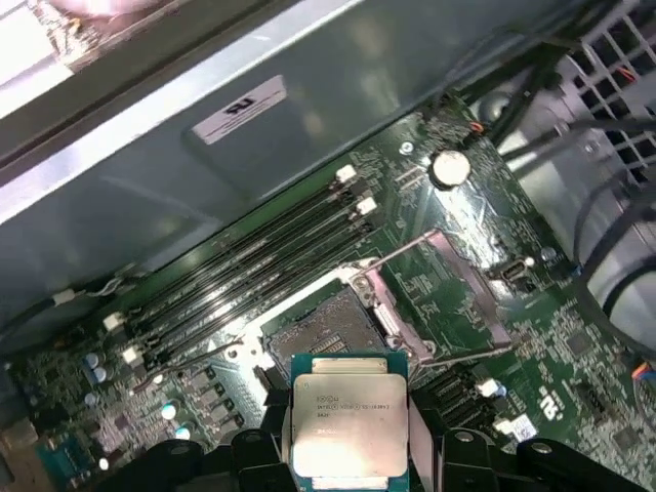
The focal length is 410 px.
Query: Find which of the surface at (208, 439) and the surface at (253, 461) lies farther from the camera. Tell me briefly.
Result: Probably the surface at (208, 439).
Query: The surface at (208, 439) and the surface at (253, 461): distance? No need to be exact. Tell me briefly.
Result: Roughly 149mm.
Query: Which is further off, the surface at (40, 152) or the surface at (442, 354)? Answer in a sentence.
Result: The surface at (442, 354) is farther.
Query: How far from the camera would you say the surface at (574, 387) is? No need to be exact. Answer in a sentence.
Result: It's 227mm away.
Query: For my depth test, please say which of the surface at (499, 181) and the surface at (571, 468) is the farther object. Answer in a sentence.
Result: The surface at (499, 181) is the farther one.
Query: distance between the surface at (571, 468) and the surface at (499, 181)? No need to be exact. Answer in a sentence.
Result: The distance is about 172mm.
